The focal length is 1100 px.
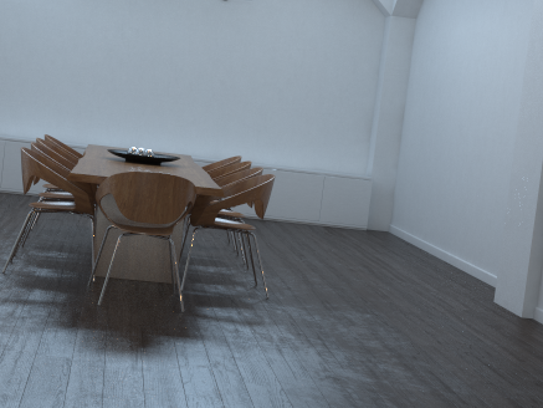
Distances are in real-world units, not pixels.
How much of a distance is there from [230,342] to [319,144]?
749 centimetres

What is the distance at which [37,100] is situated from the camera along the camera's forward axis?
1281 cm

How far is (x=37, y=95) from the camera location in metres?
12.8

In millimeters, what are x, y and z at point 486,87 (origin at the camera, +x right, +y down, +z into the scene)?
(1995, -1080, 10268)

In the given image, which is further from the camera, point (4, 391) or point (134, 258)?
point (134, 258)

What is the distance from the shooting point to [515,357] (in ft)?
21.6

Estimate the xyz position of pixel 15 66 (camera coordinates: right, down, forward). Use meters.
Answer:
(-2.98, -1.60, 12.74)

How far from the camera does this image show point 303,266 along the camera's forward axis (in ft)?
30.6

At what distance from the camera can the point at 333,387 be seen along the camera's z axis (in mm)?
5315

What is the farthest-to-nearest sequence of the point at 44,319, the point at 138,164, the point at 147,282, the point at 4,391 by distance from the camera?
1. the point at 138,164
2. the point at 147,282
3. the point at 44,319
4. the point at 4,391

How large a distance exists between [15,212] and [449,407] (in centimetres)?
653

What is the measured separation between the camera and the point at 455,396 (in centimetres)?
544

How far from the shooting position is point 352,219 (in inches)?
512

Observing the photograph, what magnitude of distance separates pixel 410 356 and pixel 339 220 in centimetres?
676

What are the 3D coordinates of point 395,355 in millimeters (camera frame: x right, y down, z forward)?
(697, 847, 6228)

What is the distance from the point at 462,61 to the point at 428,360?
5474mm

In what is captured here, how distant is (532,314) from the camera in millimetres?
8071

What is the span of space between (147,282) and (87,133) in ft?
18.6

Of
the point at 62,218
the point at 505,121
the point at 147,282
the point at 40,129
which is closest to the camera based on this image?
the point at 147,282

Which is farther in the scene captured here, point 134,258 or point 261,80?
point 261,80

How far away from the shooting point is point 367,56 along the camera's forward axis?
43.6 feet

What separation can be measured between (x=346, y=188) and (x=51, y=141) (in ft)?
14.4

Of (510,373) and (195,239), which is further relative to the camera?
(195,239)
